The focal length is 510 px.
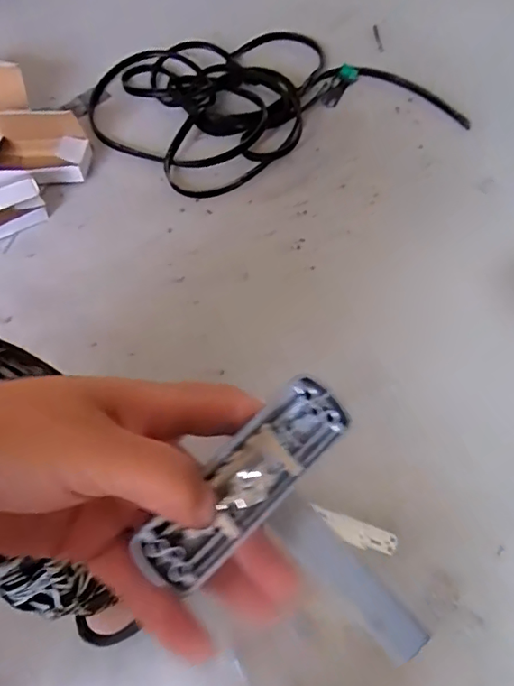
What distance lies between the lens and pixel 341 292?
3.040 ft

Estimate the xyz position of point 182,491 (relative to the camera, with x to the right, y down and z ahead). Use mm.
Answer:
(-26, 52, 179)

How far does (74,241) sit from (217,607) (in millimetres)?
703

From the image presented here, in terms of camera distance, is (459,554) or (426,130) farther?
(426,130)

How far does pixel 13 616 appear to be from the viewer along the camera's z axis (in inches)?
24.89

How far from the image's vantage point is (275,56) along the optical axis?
1302mm

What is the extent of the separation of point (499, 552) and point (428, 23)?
1.367 metres

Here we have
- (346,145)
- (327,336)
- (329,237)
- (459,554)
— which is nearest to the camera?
(459,554)

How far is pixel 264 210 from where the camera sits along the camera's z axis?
1.027 meters

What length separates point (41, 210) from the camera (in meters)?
0.986

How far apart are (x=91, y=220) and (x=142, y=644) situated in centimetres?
74.2

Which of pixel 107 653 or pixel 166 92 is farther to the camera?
pixel 166 92

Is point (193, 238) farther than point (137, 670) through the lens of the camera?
Yes

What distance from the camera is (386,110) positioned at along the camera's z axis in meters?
1.199

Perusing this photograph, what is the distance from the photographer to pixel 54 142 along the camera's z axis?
1.088 metres

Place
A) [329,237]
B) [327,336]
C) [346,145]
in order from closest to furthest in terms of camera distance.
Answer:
[327,336] → [329,237] → [346,145]

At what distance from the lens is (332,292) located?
930mm

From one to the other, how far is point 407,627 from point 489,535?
0.519 metres

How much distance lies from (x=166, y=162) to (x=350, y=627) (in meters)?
0.917

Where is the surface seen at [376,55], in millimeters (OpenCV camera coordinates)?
(316, -759, 1340)

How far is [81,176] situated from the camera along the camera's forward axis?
1.052 metres

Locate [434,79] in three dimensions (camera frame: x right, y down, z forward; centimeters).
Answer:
(46.7, -69.3, 133.7)

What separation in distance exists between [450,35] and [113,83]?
3.019ft
